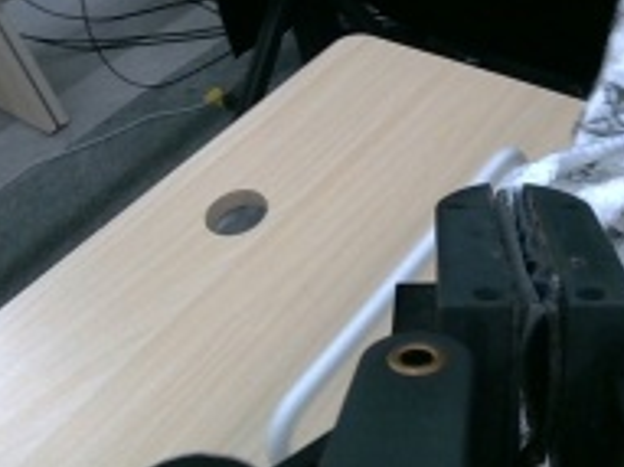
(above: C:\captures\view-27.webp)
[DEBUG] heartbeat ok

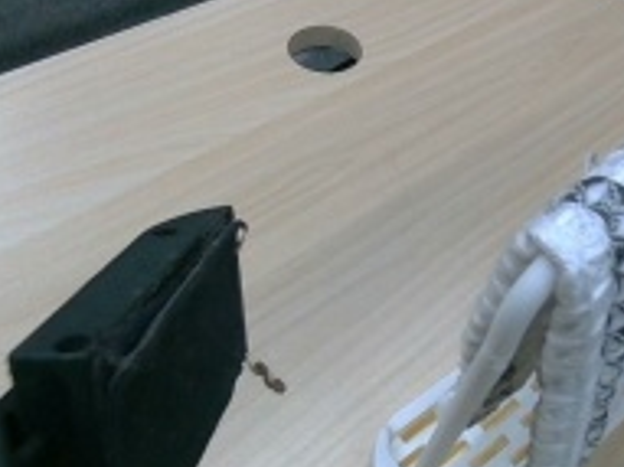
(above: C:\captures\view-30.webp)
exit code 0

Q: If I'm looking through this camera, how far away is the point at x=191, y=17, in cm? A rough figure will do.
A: 49 cm.
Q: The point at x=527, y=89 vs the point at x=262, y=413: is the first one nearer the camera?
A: No.
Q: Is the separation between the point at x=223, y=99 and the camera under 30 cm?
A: No.
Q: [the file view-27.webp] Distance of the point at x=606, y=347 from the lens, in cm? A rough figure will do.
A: 7 cm.
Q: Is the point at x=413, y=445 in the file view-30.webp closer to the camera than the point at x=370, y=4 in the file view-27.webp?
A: Yes.
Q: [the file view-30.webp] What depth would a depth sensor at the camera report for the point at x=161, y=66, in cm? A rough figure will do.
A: 46 cm.
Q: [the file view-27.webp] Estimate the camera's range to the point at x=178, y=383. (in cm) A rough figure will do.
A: 48 cm.
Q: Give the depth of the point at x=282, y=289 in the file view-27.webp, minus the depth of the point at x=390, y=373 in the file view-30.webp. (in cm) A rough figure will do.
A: 18 cm.
